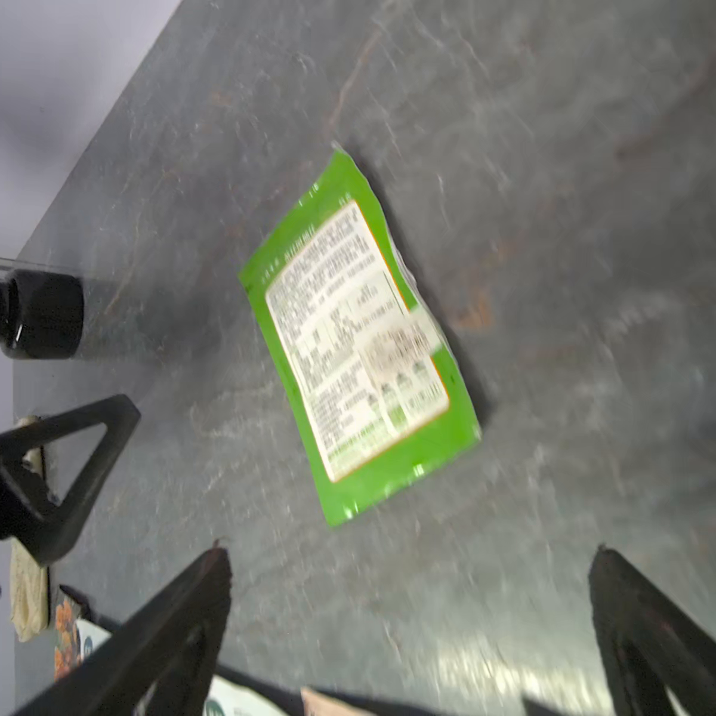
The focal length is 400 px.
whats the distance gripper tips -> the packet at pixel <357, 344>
Looks like 113 mm.
